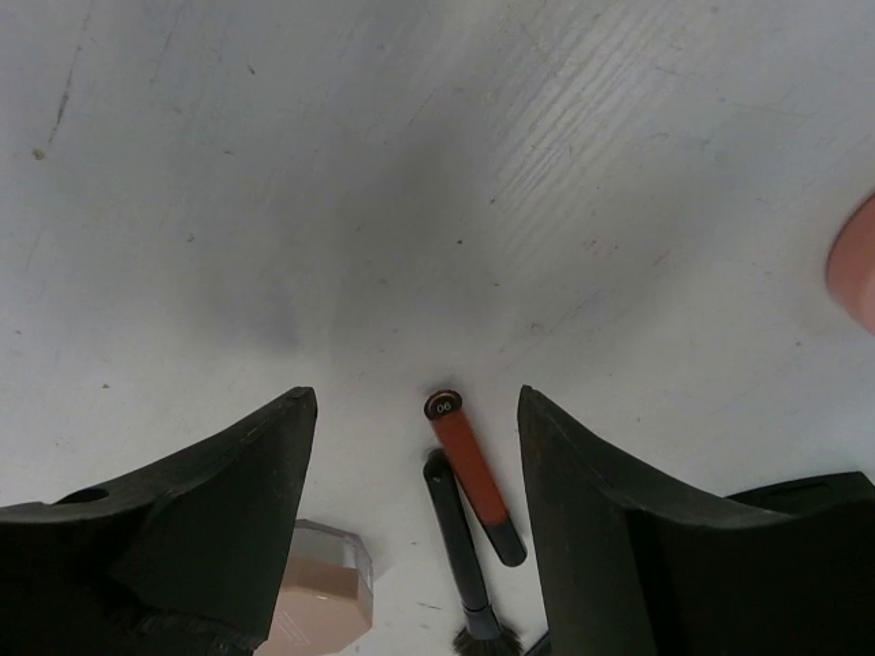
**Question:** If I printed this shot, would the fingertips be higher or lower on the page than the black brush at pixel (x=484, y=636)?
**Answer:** Higher

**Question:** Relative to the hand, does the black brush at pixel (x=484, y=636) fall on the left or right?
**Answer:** Right

